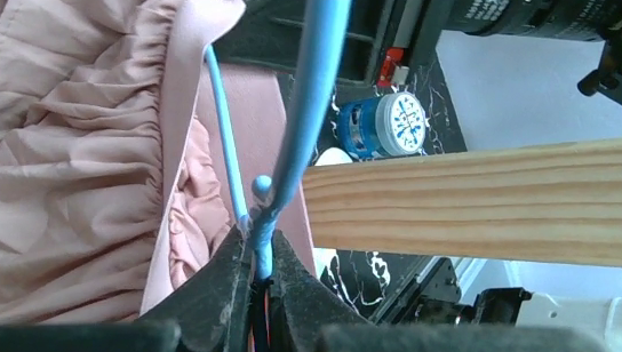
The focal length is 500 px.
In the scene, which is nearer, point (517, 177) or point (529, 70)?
point (517, 177)

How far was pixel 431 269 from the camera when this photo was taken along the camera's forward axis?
0.67 meters

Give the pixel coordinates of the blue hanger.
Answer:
[318, 62]

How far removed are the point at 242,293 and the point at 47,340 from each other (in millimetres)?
60

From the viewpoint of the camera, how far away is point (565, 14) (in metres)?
0.23

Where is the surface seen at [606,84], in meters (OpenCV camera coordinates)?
(0.140, -0.044, 0.246)

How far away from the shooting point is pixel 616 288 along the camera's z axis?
0.78m

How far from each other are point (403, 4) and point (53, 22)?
15.8 centimetres

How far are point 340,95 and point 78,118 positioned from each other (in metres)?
0.37

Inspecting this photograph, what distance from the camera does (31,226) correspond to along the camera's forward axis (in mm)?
215

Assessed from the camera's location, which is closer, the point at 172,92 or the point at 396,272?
the point at 172,92

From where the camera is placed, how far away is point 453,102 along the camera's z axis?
29.46 inches

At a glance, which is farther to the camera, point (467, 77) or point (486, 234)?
point (467, 77)

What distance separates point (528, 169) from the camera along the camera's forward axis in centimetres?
20.5

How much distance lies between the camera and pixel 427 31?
0.22 meters

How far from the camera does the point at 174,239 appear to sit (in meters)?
0.18

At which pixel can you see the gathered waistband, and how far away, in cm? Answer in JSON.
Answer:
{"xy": [55, 144], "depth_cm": 21.1}

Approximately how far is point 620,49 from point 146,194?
0.22m

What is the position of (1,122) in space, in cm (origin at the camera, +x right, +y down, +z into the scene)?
(-15.4, -2.6, 23.2)
